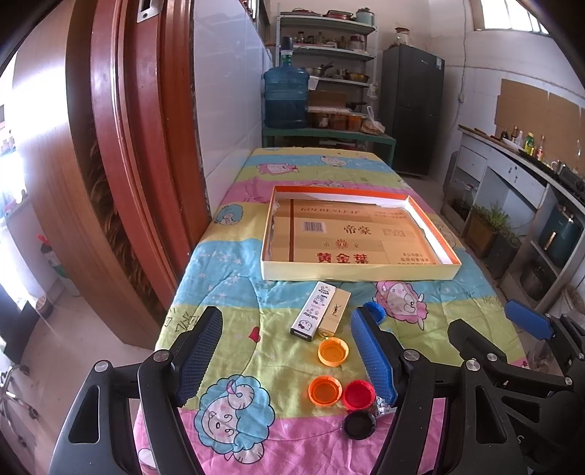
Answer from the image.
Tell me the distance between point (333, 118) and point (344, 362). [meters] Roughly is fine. 1.34 meters
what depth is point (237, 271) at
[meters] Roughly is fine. 0.30 meters
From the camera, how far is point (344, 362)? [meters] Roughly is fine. 0.21 meters
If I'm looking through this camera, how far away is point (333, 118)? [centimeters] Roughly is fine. 118 centimeters
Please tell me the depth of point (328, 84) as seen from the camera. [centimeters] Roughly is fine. 193 centimeters
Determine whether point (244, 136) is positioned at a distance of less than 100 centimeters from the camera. yes
